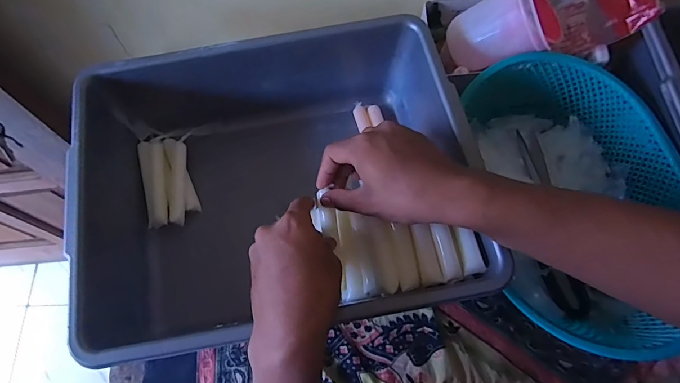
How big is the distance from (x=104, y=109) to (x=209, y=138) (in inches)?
4.70

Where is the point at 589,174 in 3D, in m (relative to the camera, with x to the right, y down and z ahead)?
(0.284, -0.019, 0.472)

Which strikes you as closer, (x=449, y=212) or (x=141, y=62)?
(x=449, y=212)

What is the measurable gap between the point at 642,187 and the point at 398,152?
0.997 feet

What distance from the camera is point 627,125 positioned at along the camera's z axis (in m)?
0.45

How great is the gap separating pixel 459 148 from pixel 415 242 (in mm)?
100

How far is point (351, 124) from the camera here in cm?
51.8

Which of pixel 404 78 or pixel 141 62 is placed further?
pixel 404 78

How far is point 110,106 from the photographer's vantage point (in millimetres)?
425

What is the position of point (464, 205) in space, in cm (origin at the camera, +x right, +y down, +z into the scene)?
(9.5, 1.1, 30.8)

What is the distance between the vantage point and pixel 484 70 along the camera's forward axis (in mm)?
450

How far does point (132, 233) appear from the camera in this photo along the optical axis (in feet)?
1.35

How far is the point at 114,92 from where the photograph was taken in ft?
1.38

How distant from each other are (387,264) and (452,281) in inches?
2.27

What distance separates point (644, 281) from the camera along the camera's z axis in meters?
0.30

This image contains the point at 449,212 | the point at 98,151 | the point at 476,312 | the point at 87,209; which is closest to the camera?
the point at 449,212

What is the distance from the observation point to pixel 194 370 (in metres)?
0.41

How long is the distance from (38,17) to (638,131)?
0.73 m

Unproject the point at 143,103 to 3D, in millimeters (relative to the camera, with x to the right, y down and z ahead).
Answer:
(-233, -104, 448)

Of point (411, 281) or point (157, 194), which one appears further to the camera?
point (157, 194)

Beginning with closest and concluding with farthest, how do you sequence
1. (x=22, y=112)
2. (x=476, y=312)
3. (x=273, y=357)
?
1. (x=273, y=357)
2. (x=476, y=312)
3. (x=22, y=112)

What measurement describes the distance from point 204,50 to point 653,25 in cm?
47.0

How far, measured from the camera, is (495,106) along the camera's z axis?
18.86 inches
